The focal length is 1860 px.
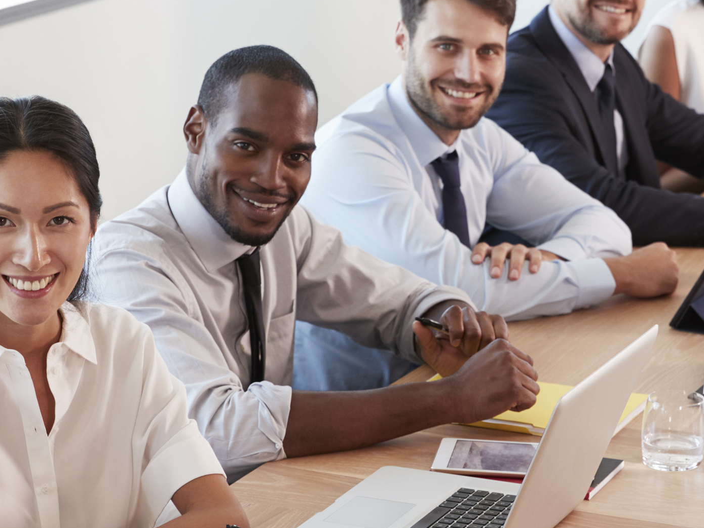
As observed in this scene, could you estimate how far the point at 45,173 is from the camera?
6.98ft

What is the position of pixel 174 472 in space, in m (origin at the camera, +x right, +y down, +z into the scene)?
(-0.20, 0.23, 2.14)

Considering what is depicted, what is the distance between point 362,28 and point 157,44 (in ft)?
5.10

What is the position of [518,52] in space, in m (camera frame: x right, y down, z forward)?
(0.33, -0.42, 3.68)

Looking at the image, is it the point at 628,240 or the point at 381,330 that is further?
the point at 628,240

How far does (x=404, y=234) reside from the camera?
9.96 feet

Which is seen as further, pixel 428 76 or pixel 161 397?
pixel 428 76

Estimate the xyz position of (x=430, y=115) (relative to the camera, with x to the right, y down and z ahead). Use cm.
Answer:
(13, -25, 317)

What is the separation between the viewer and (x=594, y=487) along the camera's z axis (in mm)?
2249

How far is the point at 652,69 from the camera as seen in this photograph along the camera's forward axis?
4324 mm

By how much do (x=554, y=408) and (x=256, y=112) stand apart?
0.76 m

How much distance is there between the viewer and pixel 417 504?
2.19 metres

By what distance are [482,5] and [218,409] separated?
1020 millimetres

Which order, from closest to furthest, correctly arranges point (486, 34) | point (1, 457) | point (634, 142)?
point (1, 457) → point (486, 34) → point (634, 142)

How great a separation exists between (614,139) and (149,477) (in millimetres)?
1894

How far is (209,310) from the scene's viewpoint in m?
2.61

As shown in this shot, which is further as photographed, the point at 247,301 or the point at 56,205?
the point at 247,301

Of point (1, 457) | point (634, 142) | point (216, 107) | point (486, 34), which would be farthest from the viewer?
point (634, 142)

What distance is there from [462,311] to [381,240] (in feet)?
1.36

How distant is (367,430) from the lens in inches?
94.2

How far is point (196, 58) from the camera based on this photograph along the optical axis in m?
6.16

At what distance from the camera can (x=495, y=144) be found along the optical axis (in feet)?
11.2

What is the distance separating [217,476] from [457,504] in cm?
28
